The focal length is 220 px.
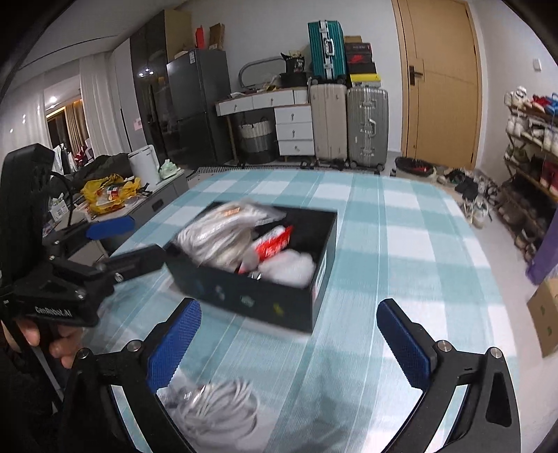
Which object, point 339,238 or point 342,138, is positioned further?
point 342,138

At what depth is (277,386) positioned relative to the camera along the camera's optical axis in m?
0.160

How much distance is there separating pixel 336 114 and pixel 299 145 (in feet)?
1.539

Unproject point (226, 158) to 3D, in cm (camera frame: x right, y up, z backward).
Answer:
(-72.6, 94.6, -225.4)

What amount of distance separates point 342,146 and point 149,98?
8.323 feet

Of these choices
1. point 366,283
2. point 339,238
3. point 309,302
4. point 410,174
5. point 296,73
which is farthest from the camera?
point 296,73

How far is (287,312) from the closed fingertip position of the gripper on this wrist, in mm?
62

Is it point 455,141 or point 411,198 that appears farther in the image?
point 455,141

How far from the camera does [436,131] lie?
5.333ft

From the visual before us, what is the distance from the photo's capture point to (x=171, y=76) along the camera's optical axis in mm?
1587

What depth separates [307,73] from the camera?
146.4 centimetres

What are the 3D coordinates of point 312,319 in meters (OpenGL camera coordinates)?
(0.021, -0.070, -0.182)

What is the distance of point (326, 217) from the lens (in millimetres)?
247

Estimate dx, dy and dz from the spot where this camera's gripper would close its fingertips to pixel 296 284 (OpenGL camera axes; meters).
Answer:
(0.005, 0.000, -0.051)

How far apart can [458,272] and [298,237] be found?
9.41 inches

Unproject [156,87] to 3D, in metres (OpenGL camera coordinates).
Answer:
(-1.676, 1.931, -1.773)

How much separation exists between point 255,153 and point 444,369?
219.4 centimetres

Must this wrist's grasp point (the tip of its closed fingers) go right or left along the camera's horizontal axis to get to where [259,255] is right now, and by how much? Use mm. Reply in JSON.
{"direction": "left", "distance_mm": 34}

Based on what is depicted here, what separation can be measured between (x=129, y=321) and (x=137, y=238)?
22.8 cm

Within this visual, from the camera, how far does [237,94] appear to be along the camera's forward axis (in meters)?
1.680

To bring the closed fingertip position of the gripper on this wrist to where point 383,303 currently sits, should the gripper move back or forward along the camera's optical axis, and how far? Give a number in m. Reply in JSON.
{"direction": "back", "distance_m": 0.027}

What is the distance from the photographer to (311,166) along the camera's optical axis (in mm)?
1837

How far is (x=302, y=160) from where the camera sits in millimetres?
1949

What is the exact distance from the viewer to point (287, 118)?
5.610 feet

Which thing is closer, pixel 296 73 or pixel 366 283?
pixel 366 283

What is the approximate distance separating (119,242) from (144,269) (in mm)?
904

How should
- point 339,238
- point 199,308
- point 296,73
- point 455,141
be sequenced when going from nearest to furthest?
point 199,308, point 339,238, point 296,73, point 455,141
